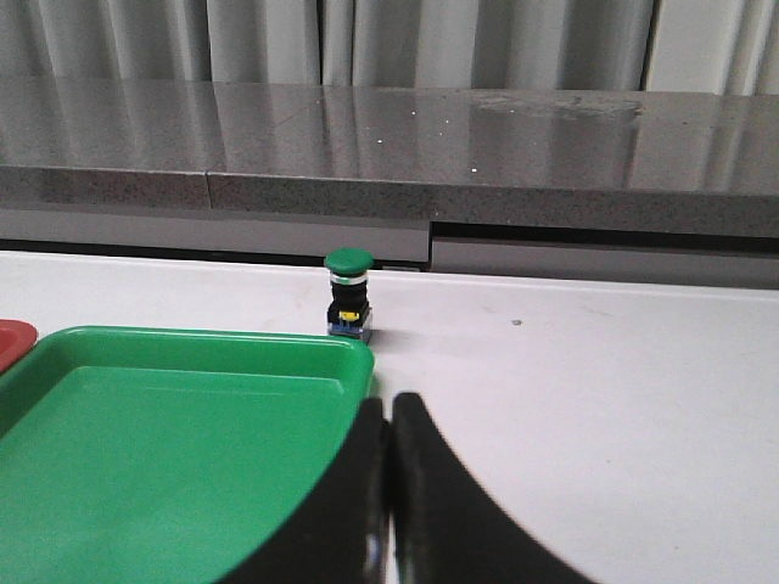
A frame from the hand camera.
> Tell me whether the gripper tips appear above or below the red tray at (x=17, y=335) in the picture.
below
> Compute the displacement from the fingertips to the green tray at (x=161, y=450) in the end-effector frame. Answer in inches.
left 5.6 inches, down 6.3 inches and forward 8.5 inches
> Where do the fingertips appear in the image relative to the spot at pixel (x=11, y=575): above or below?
above
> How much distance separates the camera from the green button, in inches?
18.0 inches
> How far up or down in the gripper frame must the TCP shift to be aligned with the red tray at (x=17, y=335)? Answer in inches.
down 4.7 inches
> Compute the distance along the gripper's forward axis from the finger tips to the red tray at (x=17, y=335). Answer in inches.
11.8 inches
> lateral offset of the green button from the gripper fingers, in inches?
left 1.2 inches
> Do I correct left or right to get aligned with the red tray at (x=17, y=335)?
left
